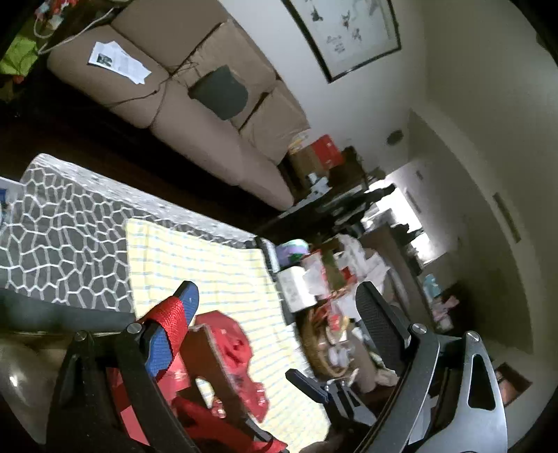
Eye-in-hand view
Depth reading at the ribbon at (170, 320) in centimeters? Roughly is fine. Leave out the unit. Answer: 8
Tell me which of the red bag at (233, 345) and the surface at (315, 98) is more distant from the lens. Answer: surface at (315, 98)
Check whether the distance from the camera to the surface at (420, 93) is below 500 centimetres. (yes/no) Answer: Yes.
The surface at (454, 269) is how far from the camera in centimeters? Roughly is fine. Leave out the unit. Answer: 319
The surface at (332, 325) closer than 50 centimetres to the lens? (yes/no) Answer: No.
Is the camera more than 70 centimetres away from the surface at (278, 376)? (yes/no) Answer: No.
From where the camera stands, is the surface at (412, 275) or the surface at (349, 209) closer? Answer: surface at (412, 275)
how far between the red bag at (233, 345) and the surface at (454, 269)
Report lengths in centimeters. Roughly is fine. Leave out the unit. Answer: 464
